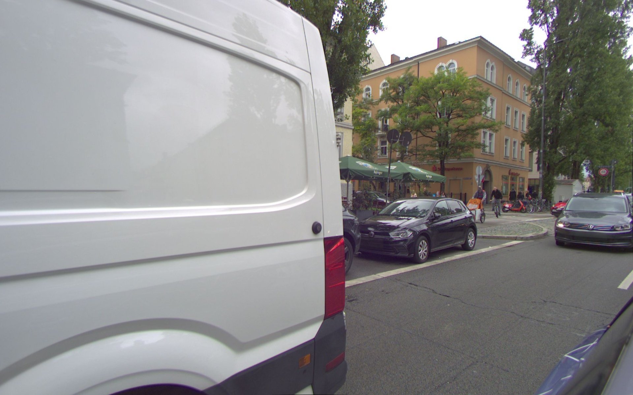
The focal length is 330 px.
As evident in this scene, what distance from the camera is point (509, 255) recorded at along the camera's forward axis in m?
8.16

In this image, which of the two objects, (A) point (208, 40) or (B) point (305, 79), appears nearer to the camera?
(A) point (208, 40)

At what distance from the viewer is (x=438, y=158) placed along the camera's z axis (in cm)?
3684

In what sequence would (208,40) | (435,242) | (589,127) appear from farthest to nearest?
(589,127), (435,242), (208,40)

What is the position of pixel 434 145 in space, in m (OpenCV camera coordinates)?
(12.04, -4.54, 32.16)

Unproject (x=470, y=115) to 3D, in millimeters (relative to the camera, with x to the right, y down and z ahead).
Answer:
(16583, -7901, 34326)

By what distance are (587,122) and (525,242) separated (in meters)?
30.5

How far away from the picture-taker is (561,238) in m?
9.76

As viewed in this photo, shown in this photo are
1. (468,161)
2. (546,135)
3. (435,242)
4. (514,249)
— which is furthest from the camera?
(468,161)

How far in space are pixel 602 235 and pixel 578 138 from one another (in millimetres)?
25941

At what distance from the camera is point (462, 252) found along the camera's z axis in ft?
27.4

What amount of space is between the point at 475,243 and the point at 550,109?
89.3ft

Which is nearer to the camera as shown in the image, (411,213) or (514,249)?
(411,213)

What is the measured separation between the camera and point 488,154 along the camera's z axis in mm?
35860

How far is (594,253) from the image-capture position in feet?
27.5

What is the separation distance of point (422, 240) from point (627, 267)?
4294mm

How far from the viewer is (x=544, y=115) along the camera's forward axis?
29.6 meters

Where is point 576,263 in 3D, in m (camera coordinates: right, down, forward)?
(5.81, 1.48, 7.19)

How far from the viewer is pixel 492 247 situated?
30.2 ft

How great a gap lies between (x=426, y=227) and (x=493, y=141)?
1394 inches

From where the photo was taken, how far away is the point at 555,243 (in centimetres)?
1006

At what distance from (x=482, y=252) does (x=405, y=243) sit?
283 cm

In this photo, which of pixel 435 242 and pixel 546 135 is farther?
pixel 546 135
